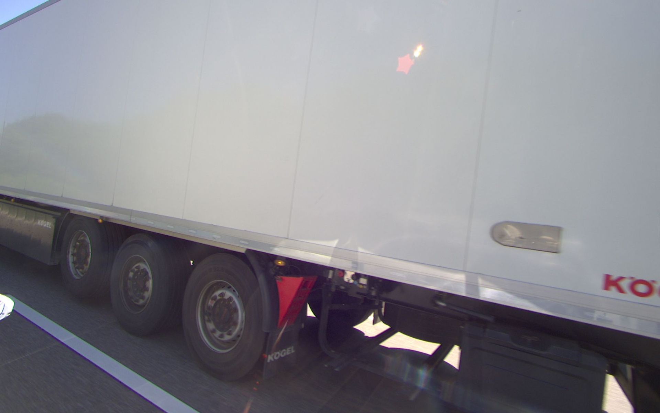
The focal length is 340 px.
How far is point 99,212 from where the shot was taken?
3.84 m

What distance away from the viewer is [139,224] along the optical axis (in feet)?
11.2

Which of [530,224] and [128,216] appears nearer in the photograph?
[530,224]

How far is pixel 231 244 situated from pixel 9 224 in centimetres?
519

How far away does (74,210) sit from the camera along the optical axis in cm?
418

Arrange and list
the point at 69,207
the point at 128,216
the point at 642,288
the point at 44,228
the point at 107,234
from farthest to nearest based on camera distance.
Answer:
1. the point at 44,228
2. the point at 69,207
3. the point at 107,234
4. the point at 128,216
5. the point at 642,288

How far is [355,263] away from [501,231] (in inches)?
32.8

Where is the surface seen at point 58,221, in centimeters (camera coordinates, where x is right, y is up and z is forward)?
(-357, -8, 444)

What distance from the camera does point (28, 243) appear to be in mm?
4932

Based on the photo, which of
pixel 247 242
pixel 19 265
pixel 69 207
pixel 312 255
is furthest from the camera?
pixel 19 265

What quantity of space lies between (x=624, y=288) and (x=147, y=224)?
3633 millimetres

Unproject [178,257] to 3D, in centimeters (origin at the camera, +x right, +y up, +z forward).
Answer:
(-153, -41, 340)

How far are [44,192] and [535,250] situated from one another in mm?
5738

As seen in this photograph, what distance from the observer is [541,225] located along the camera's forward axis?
1.71m

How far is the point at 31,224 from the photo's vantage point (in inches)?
192

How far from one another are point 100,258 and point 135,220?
0.98 meters

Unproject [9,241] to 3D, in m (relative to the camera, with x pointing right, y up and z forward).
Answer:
(-5.06, -0.39, 5.33)

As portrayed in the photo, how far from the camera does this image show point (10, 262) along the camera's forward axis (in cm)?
601

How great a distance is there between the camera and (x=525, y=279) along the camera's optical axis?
5.63ft

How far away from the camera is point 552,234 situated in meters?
1.68

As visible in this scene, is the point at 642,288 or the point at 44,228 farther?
the point at 44,228

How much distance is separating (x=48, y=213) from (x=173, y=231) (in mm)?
3673

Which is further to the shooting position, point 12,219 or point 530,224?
point 12,219
